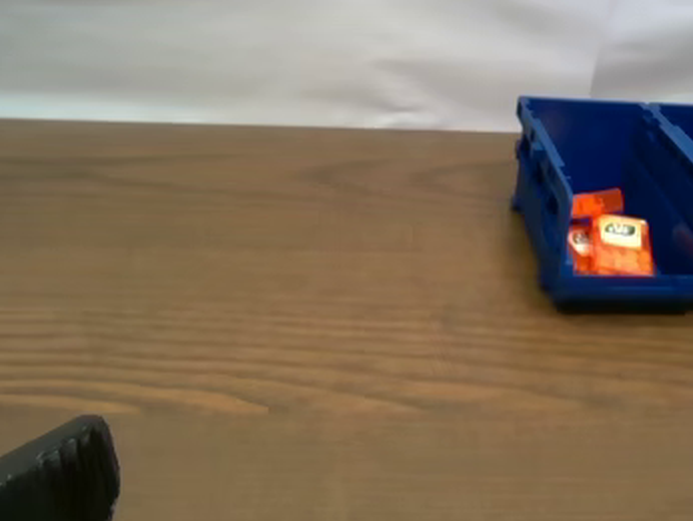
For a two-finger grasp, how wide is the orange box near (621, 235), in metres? 0.035 m
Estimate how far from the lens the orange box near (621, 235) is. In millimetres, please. 413 mm
